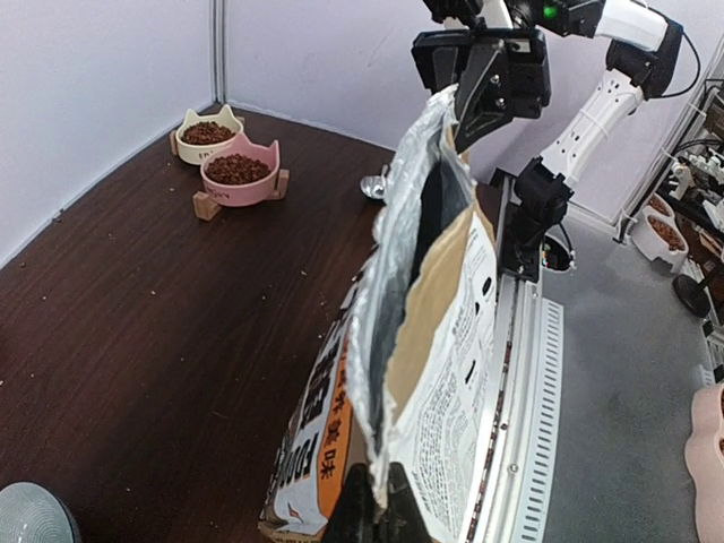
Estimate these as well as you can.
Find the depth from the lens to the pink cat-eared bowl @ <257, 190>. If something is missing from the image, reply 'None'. about 544 millimeters
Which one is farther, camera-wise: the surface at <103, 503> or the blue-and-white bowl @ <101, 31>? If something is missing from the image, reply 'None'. None
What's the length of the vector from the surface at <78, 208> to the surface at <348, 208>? about 480 millimeters
